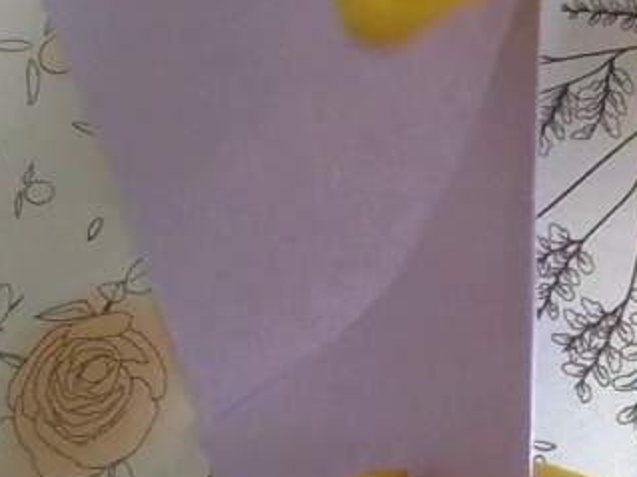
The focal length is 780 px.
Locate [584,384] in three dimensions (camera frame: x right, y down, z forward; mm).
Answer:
(42, 23, 118)

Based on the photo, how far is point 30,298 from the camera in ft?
0.475

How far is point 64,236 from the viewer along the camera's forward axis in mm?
147

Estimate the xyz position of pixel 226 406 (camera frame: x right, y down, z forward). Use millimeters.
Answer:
(-14, 27, 131)

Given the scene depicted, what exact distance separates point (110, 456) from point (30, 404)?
1.7cm

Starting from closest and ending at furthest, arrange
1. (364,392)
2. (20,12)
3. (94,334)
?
1. (364,392)
2. (94,334)
3. (20,12)

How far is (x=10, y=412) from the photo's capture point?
0.458 ft

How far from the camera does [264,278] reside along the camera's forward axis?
5.25 inches

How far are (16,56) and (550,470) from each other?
12.8 centimetres

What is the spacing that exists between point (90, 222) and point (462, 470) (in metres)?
0.081

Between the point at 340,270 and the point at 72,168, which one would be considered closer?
the point at 340,270

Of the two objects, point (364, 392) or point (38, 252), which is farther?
point (38, 252)

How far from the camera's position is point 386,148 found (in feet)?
0.418

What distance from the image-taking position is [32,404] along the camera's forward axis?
0.139m

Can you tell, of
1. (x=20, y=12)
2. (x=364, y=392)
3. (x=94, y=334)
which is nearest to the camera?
(x=364, y=392)

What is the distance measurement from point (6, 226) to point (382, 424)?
0.079 m

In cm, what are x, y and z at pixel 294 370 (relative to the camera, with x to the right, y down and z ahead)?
(-0.3, 2.1, 12.8)

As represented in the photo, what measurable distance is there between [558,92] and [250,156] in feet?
0.180

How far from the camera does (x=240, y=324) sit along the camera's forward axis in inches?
5.25

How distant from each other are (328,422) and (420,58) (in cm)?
6.0

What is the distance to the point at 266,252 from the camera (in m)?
0.134

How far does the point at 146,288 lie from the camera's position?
14.0 cm

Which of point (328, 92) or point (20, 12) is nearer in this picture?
point (328, 92)
